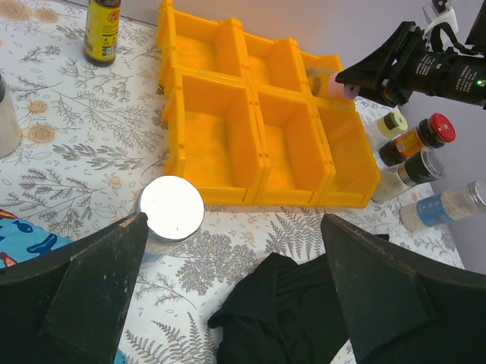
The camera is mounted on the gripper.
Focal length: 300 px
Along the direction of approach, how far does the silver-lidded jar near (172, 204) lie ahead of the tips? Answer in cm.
6.4 centimeters
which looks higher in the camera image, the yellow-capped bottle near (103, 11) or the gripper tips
the yellow-capped bottle near (103, 11)
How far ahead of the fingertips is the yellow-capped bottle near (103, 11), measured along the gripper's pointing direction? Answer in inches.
12.5 inches
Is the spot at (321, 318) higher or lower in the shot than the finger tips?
lower
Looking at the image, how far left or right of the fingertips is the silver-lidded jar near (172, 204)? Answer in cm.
left by 5.2 centimeters
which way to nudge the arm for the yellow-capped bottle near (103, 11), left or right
left
